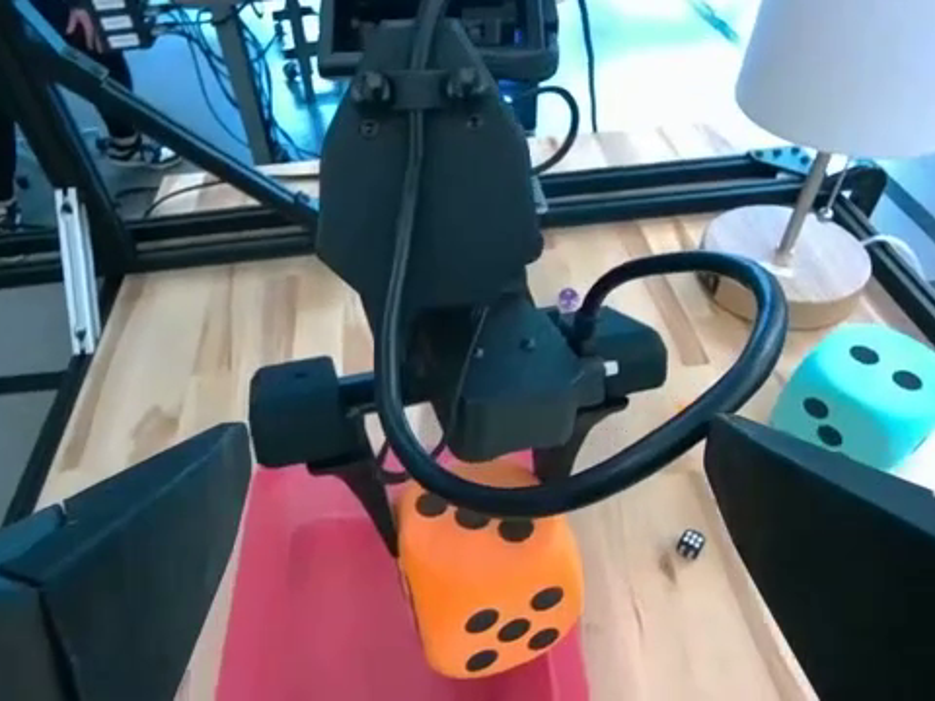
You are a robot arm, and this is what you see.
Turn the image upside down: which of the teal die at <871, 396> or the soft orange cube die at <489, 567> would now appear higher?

the soft orange cube die

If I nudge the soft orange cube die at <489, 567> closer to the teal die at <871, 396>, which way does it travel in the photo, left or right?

right

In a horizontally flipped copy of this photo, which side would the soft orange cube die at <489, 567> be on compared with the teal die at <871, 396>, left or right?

right

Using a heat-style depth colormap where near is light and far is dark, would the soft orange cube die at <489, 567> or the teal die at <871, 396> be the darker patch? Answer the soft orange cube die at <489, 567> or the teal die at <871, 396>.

the teal die

